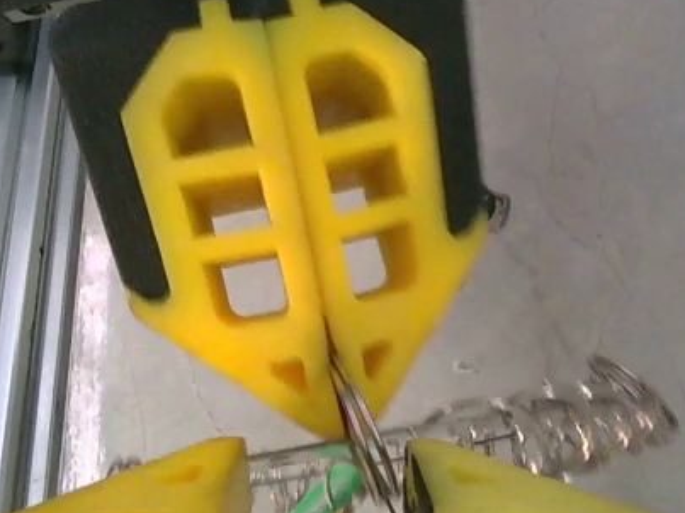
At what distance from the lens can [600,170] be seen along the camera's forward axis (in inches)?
12.48

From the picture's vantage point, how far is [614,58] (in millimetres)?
341

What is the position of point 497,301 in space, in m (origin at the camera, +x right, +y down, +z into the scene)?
(0.067, 0.019, 0.292)

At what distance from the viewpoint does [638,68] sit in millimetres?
339

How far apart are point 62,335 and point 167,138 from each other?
226 millimetres

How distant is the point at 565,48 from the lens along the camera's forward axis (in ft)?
1.122

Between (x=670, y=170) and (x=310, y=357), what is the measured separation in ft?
0.916

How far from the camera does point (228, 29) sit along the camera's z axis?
0.266 feet

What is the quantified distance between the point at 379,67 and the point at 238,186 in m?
0.024

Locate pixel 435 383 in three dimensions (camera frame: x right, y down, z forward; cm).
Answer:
(3.8, 5.2, 27.9)

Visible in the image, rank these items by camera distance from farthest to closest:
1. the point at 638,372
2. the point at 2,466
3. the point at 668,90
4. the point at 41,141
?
1. the point at 668,90
2. the point at 41,141
3. the point at 638,372
4. the point at 2,466

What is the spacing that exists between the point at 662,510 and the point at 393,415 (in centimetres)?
10.8

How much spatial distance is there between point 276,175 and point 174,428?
0.207 meters

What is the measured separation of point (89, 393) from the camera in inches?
10.73

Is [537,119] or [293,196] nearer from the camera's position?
[293,196]

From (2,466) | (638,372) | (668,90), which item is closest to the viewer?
(2,466)

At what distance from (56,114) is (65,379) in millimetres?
131

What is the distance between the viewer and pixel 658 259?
0.990 feet

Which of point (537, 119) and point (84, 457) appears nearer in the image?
point (84, 457)

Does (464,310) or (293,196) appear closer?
(293,196)

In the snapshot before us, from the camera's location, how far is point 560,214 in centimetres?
30.8

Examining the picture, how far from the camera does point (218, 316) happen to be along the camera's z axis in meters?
0.092

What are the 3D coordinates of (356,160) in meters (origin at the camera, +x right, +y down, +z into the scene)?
(0.002, -0.013, 0.091)
